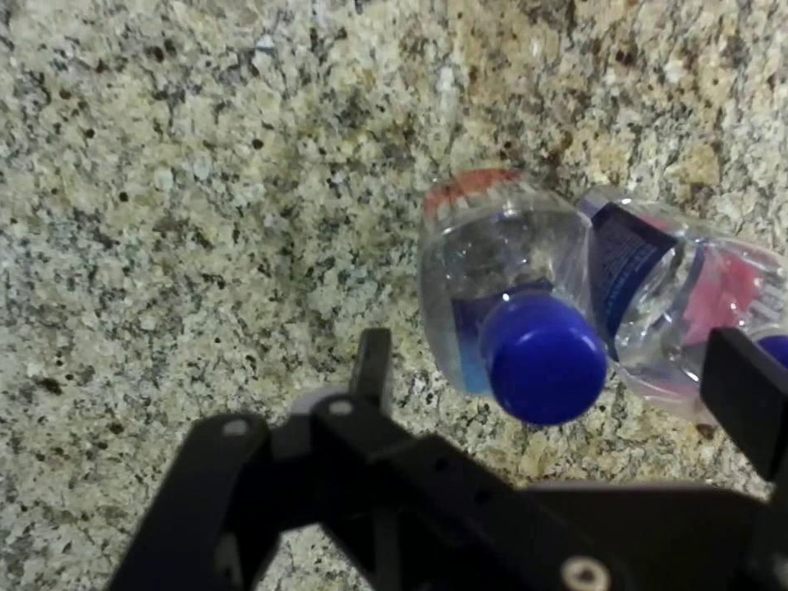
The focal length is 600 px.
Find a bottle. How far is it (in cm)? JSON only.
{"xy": [686, 281], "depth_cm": 20.0}
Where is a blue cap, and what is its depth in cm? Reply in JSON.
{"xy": [544, 355], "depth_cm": 16.3}
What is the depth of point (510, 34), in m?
0.291
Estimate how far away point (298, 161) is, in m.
0.306
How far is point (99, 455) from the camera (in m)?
0.355
